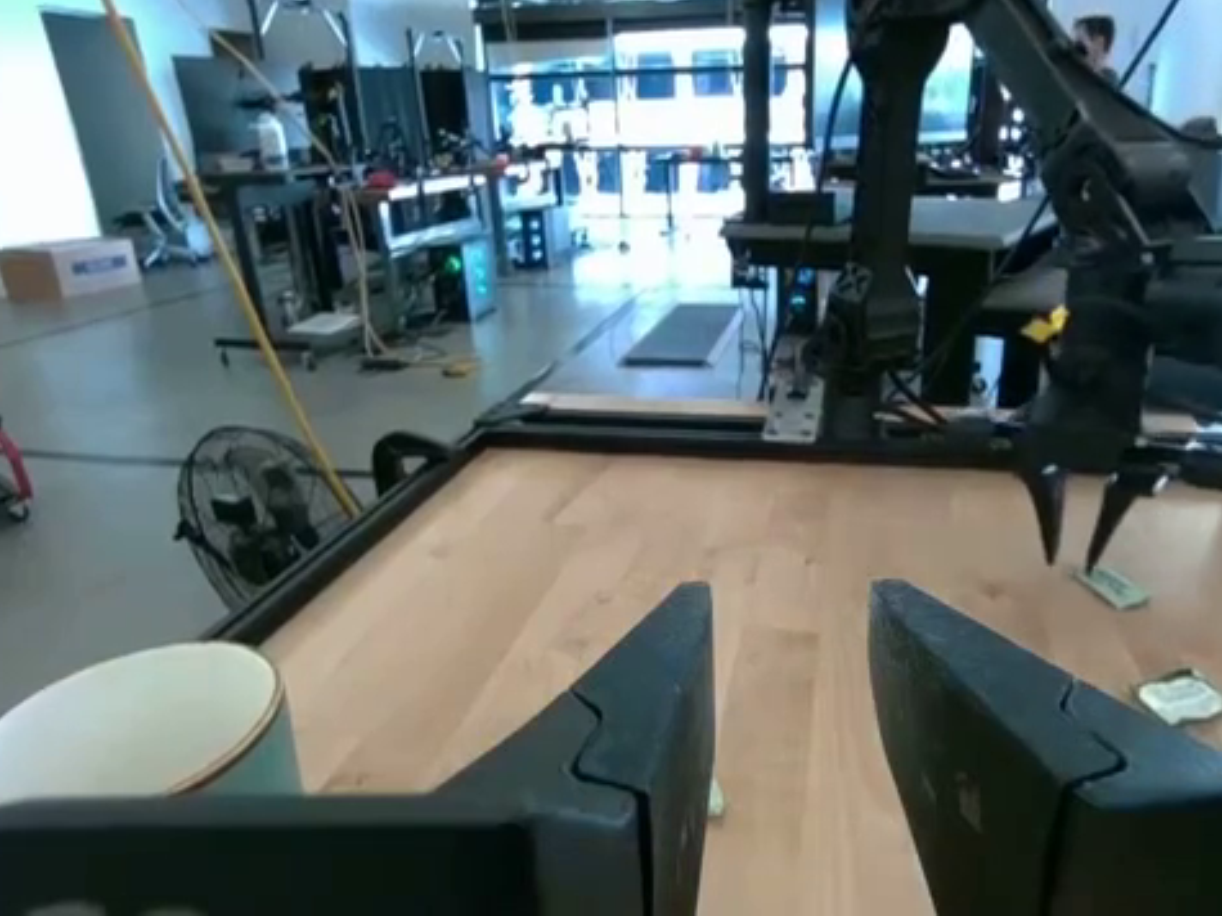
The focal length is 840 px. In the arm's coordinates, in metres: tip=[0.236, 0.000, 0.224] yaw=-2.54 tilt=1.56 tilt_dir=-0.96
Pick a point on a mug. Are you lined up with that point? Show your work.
Mug: at (163, 724)
Going straight down, the gripper lands: below the image
Error right in the image ≈ -0.191 m
Error up in the image ≈ 0.128 m
Image right, in the arm's axes = (cos(yaw), sin(yaw)) = (cos(-2.54), sin(-2.54)) = (-0.824, -0.566)
Image up, in the arm's axes = (-sin(yaw), cos(yaw)) = (0.566, -0.824)
Move = error right × image right + error up × image up = -0.191 × (-0.824, -0.566) + 0.128 × (0.566, -0.824) = (0.230, 0.003) m
Goal = tip + move = (0.236, 0.000) + (0.230, 0.003) = (0.466, 0.003) m
Distance to move = √(0.230² + 0.003²) = 0.230 m
Lined up (within 0.02 m)? 0.230 ≥ 0.02, so no
